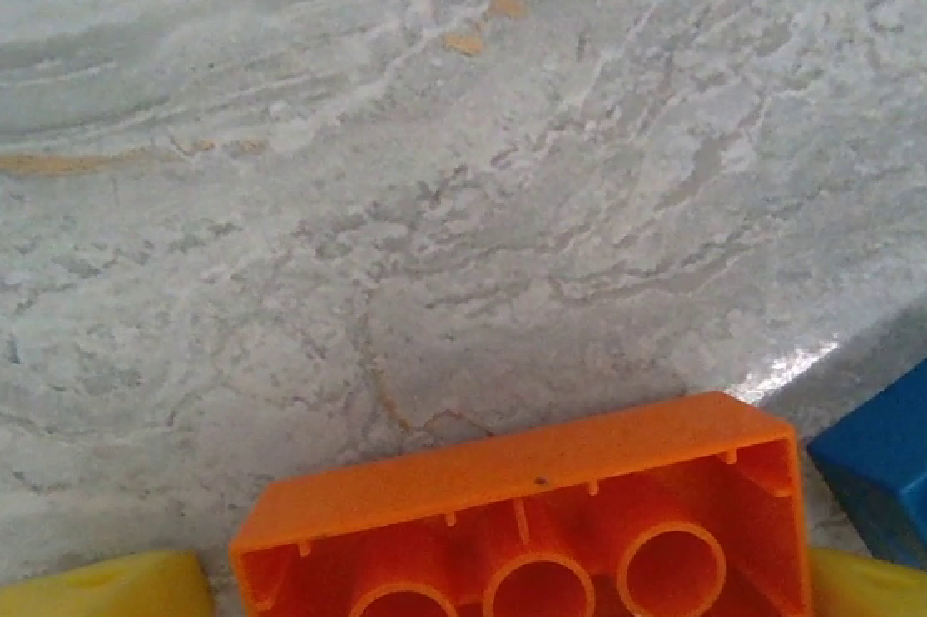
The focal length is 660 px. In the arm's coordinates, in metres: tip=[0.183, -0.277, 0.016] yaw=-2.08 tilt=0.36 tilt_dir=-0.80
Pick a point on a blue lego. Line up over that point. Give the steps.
Blue lego: pixel (909, 463)
Where the gripper would land: (484, 584)
Error right in the picture ≈ 0.054 m
Error up in the picture ≈ 0.019 m
Picture right, in the arm's axes = (cos(yaw), sin(yaw)) = (cos(-2.08), sin(-2.08)) = (-0.487, -0.873)
Picture up, in the arm's axes = (-sin(yaw), cos(yaw)) = (0.873, -0.487)
Move = error right × picture right + error up × picture up = 0.054 × (-0.487, -0.873) + 0.019 × (0.873, -0.487) = (-0.010, -0.056) m
Goal = tip + move = (0.183, -0.277) + (-0.010, -0.056) = (0.173, -0.333) m
Distance to move = √((-0.010)² + (-0.056)²) = 0.057 m
Lined up already (within 0.02 m)? 0.057 ≥ 0.02, so no
